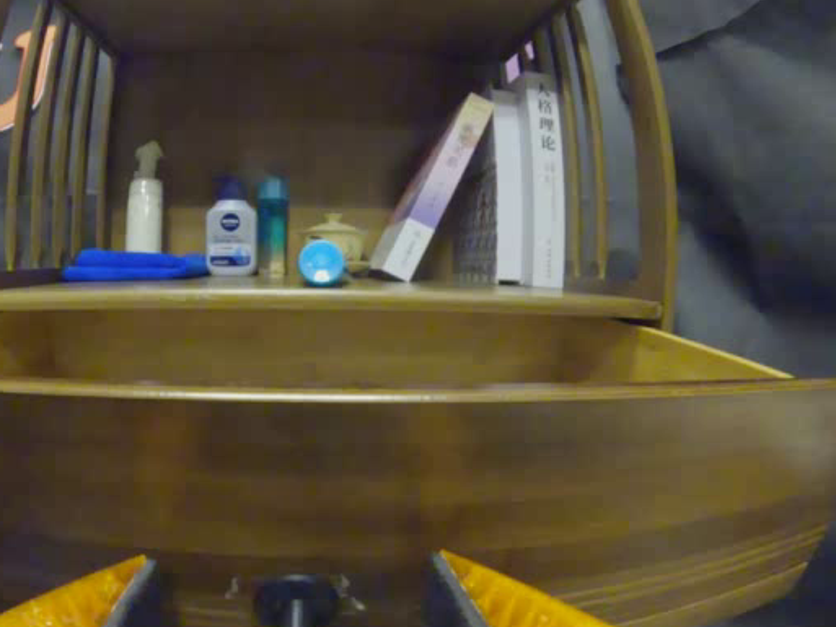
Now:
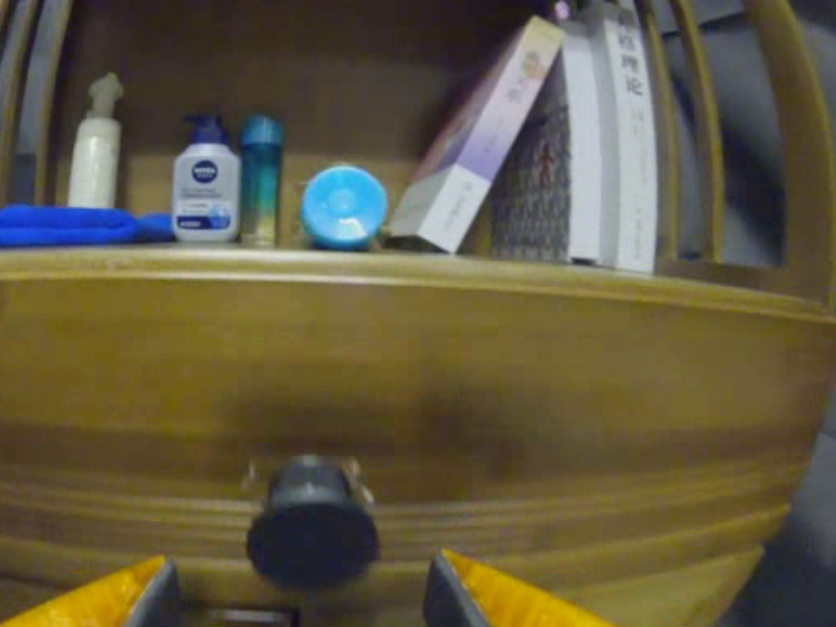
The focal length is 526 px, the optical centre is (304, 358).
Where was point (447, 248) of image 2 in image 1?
[404, 279]
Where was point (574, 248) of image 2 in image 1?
[501, 273]
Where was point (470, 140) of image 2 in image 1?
[419, 198]
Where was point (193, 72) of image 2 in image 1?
[216, 138]
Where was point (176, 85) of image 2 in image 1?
[203, 147]
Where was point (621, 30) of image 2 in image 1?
[541, 95]
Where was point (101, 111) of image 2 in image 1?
[147, 172]
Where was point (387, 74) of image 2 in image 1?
[367, 136]
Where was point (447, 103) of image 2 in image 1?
[411, 161]
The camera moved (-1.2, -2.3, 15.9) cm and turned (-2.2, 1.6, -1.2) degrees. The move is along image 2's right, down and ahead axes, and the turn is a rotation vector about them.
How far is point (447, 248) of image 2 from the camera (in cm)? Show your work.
In image 1: (404, 279)
Lens distortion: too large to triangulate
Depth ≈ 33.3 cm
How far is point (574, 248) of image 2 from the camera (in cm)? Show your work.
In image 1: (501, 273)
Lens distortion: too large to triangulate
Depth ≈ 34.5 cm
